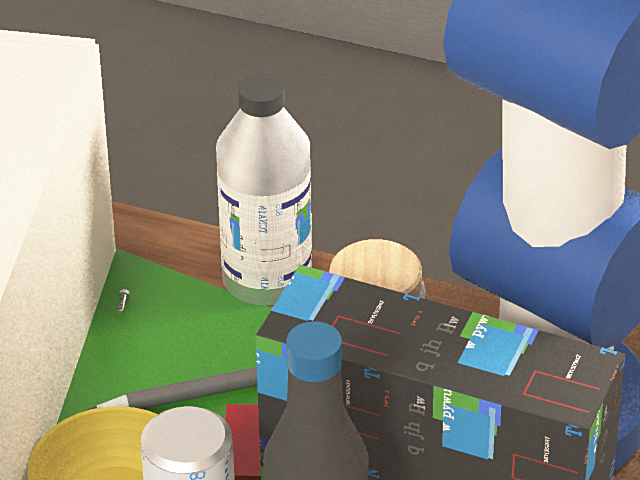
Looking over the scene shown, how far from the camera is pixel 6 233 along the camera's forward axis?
5.070 ft

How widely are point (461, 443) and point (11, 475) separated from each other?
28.2 cm

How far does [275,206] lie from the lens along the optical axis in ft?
5.58

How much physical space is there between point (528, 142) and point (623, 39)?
0.11 meters

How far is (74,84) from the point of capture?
5.420 ft

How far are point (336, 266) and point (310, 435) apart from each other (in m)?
0.22

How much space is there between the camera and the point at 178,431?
58.54 inches

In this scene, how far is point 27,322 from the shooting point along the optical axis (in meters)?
1.57

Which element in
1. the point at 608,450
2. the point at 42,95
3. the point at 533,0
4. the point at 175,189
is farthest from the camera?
the point at 175,189

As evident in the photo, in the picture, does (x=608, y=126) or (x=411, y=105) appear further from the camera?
(x=411, y=105)

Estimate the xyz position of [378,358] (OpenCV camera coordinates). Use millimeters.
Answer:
(34, 69, 1493)

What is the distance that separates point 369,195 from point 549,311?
174.9 centimetres

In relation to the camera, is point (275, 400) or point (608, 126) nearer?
point (608, 126)

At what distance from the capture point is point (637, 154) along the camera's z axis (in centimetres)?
334.6

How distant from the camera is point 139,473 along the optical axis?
1.64 meters

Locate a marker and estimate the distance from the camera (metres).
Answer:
(185, 390), 1.685 metres

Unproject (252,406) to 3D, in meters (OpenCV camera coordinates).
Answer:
(-0.044, 0.108, 1.663)

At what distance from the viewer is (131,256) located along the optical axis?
1.80 metres
